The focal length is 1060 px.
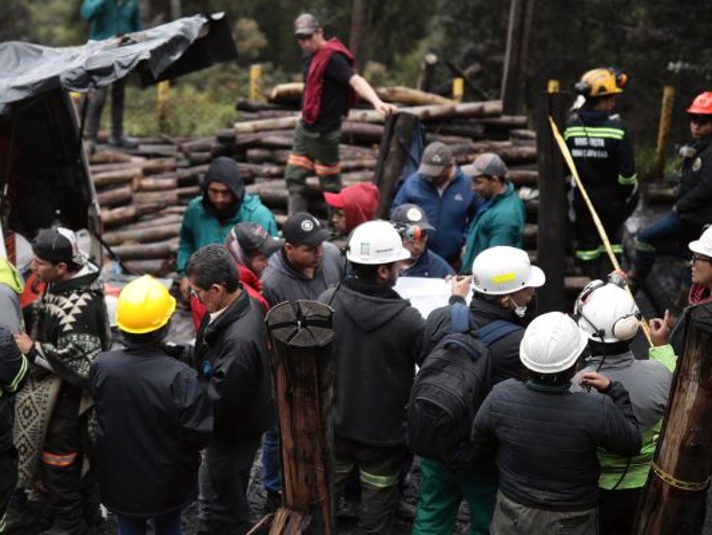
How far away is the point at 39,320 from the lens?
18.4ft

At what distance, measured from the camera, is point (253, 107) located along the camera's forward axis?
12.0 meters

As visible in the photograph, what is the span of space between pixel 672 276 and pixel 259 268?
5.82m

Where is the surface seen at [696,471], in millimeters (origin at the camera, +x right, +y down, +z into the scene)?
(1398, 842, 4550)

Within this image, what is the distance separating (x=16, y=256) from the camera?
22.1 ft

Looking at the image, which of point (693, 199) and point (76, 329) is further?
point (693, 199)

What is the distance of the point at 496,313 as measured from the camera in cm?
516

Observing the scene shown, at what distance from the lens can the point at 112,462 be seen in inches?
192

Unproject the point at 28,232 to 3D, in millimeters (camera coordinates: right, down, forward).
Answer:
(-2257, -245, 7132)

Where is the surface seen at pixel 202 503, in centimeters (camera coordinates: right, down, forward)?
(-94, 145, 646)

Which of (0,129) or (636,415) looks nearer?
(636,415)

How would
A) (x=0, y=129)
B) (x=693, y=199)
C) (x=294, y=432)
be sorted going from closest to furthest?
(x=294, y=432) < (x=0, y=129) < (x=693, y=199)

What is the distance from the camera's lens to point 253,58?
2672 cm

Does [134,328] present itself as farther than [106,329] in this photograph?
No

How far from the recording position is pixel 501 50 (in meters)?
22.5

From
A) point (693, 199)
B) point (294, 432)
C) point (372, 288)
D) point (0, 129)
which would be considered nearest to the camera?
point (294, 432)

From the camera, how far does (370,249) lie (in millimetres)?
5240

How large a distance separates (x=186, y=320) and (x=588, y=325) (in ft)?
13.5

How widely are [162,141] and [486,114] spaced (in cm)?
415

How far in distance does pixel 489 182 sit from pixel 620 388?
2.98 meters

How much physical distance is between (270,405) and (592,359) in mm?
1584

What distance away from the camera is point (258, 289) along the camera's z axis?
6255mm

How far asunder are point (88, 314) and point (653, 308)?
6.11 meters
